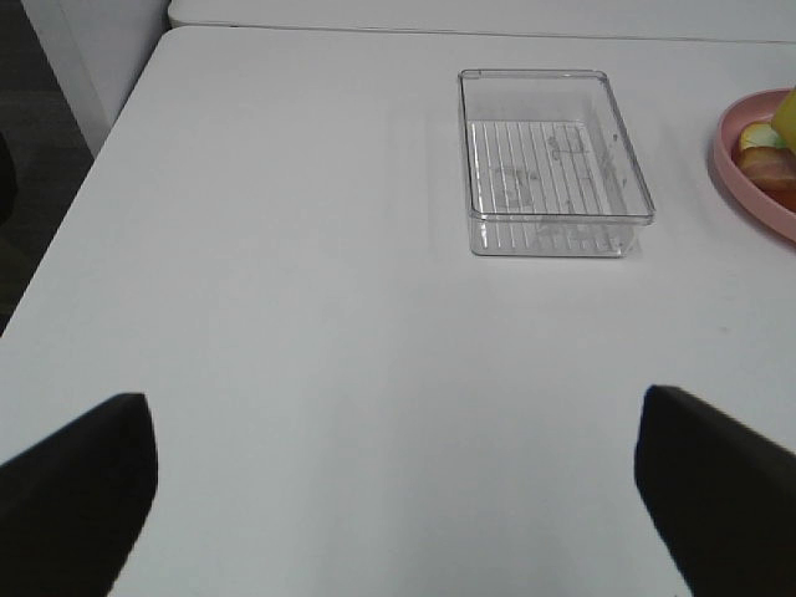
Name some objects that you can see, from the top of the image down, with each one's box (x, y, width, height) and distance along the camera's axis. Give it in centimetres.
- pink bowl: [713, 88, 83, 153]; 57.5 cm
- yellow fruit: [771, 90, 25, 63]; 51.5 cm
- yellow fruit: [739, 122, 47, 30]; 54.5 cm

